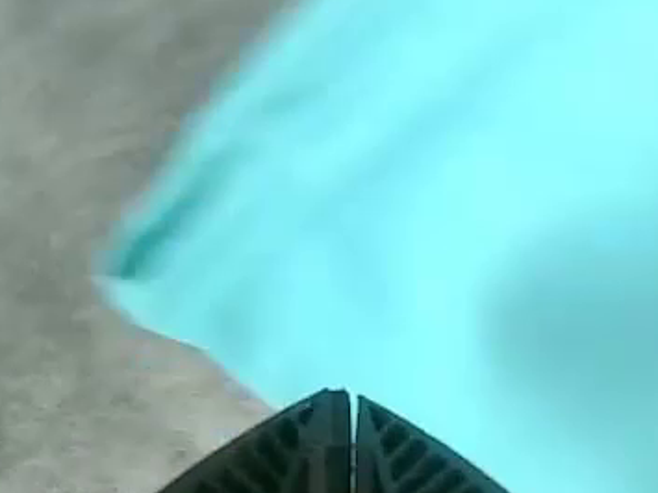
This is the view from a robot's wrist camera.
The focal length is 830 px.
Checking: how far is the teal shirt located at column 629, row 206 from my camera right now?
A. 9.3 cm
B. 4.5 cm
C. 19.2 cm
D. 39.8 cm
C. 19.2 cm
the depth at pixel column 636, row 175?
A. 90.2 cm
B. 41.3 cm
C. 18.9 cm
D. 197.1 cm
C. 18.9 cm
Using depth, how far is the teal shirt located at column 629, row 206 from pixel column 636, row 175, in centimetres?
0.8 cm
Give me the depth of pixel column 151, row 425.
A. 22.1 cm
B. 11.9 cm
A. 22.1 cm
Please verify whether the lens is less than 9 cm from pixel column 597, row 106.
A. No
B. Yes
A. No
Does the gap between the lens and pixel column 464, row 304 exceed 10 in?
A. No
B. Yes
A. No
